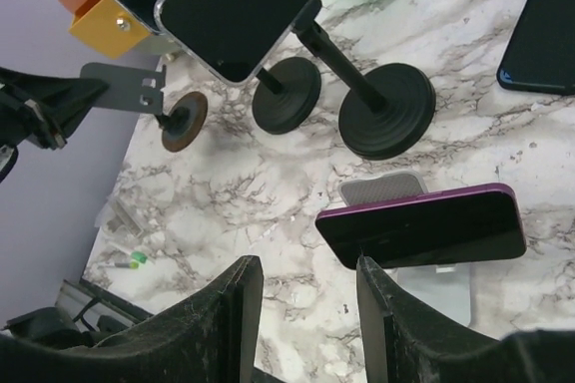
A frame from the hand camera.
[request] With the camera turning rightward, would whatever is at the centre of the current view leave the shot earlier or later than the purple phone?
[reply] Earlier.
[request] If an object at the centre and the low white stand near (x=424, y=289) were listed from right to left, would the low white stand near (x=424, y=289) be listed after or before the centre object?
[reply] Before.
